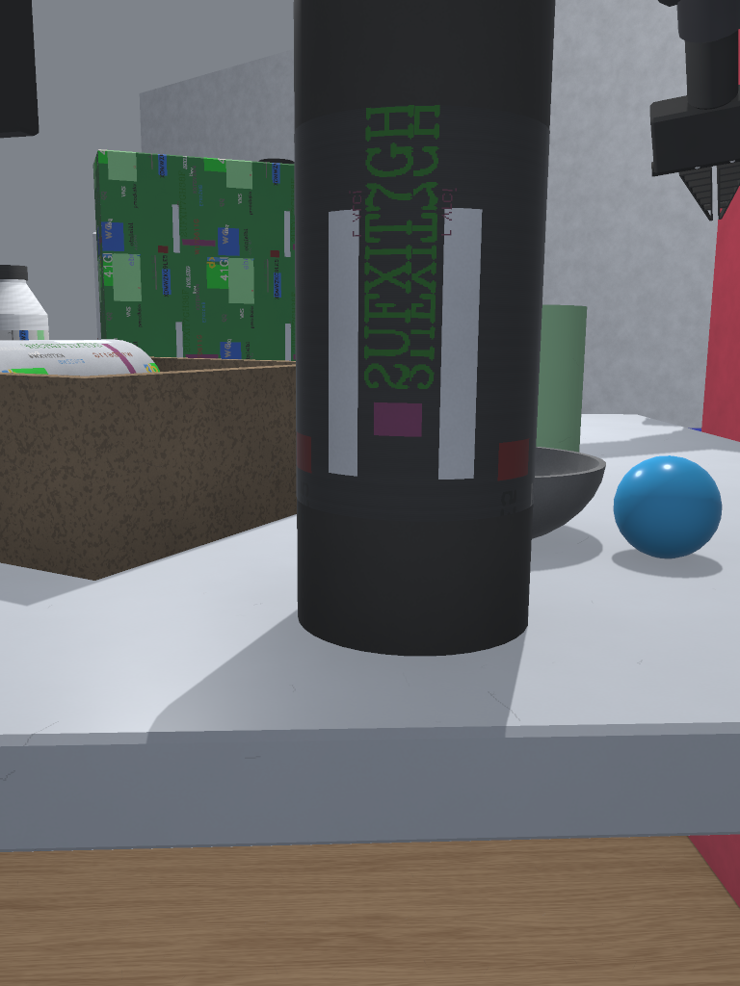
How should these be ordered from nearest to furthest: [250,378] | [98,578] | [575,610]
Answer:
[575,610], [98,578], [250,378]

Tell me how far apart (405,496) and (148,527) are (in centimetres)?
14.4

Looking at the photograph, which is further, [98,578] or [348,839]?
[98,578]

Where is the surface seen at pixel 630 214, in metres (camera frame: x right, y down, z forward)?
(1.068, -1.143, 3.569)

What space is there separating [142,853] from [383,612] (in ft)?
5.540

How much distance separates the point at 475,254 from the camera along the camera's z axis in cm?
23.4

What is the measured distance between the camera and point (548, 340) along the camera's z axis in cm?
47.7

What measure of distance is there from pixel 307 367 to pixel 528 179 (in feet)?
0.265

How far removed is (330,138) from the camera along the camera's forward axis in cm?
23.6

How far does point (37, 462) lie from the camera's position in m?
0.329

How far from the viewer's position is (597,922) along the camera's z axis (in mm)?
1537

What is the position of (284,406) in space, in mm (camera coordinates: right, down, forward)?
(-42, -42, 427)

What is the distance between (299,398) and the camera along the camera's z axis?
26.5cm

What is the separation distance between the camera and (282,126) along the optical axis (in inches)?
188.22

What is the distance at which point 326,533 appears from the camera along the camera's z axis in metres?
0.257

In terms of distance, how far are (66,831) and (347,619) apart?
0.093m

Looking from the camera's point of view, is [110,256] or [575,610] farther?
[110,256]

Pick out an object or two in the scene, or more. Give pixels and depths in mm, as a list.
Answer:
- ball [668, 506]: 342 mm
